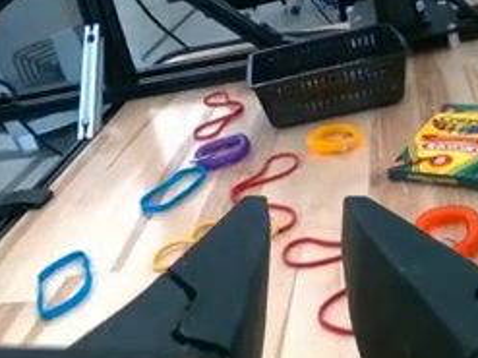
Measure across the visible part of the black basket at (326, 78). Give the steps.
Real span ~ 14.1 cm
Edges: (256, 92), (405, 60)
Span in pixels = sqrt((405 - 256)**2 + (92 - 60)**2) = 152 px
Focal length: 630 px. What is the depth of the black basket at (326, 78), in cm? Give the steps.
Depth = focal length * real span / span in pixels = 630 * 14.1 / 152 = 58.4 cm
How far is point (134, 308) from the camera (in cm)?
6.5
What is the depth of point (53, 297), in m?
0.443
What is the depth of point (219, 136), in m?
0.637
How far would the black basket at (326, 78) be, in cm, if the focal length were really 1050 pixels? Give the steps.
Depth = focal length * real span / span in pixels = 1050 * 14.1 / 152 = 97.4 cm
